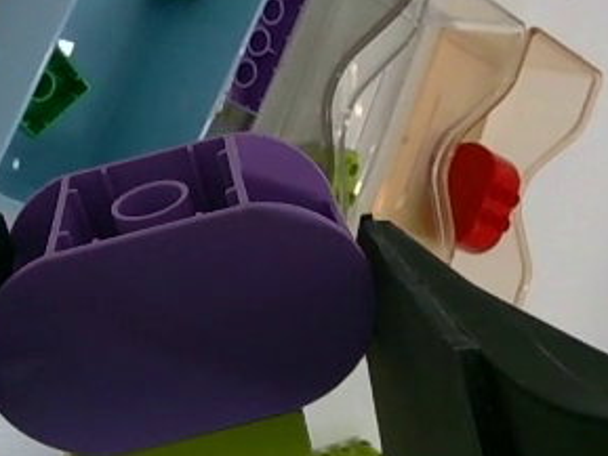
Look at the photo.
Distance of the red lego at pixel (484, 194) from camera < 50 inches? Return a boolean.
True
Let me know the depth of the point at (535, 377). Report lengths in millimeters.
It's about 79 millimeters away.
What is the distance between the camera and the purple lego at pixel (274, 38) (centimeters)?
Its depth is about 38.5 centimeters.
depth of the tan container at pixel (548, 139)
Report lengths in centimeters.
It's 52.2 centimeters away.
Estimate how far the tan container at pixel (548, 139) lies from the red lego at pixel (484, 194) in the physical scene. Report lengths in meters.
About 0.065 meters.
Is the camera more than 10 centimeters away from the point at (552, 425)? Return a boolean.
False
